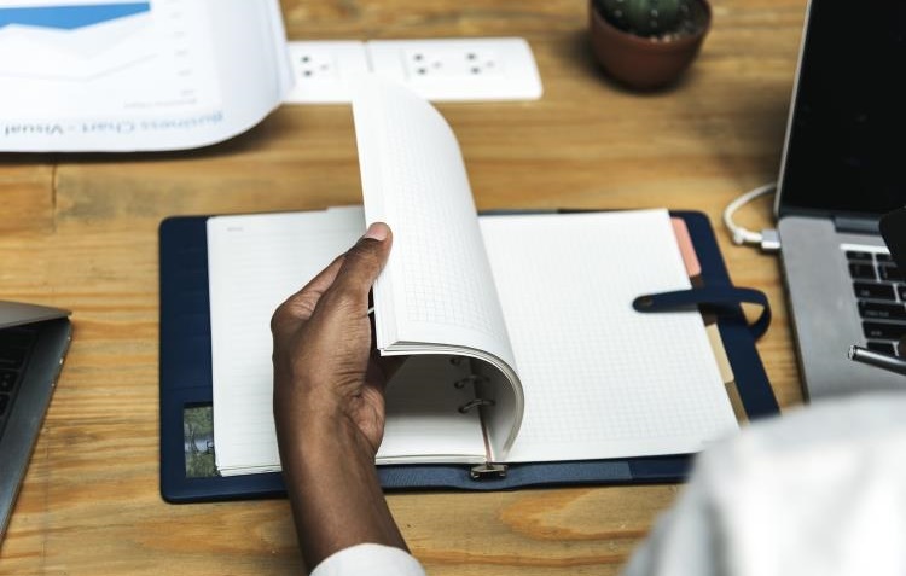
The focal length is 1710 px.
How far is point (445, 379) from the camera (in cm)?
96.3
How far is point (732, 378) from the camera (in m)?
1.005
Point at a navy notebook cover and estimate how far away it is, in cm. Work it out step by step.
Position in the image: (391, 477)
Opposite edges: (164, 380), (773, 400)
Span in pixels = √((773 − 164)² + (400 − 380)²) = 609 px
Real span ≈ 34.6 cm
Depth = focal length × real span / span in pixels = 1710 × 34.6 / 609 = 97.2 cm
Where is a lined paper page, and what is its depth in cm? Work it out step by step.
Position in the image: (247, 347)
Opposite edges: (208, 252), (483, 460)
Span in pixels = √((483 − 208)² + (460 − 252)²) = 345 px
Real span ≈ 19.7 cm
Depth = focal length × real span / span in pixels = 1710 × 19.7 / 345 = 97.6 cm
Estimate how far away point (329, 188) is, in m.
1.106
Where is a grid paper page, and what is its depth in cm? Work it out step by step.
Position in the image: (425, 225)
Opposite edges: (382, 80), (459, 345)
Span in pixels = √((459 − 382)² + (345 − 80)²) = 276 px
Real span ≈ 15.3 cm
Depth = focal length × real span / span in pixels = 1710 × 15.3 / 276 = 94.8 cm
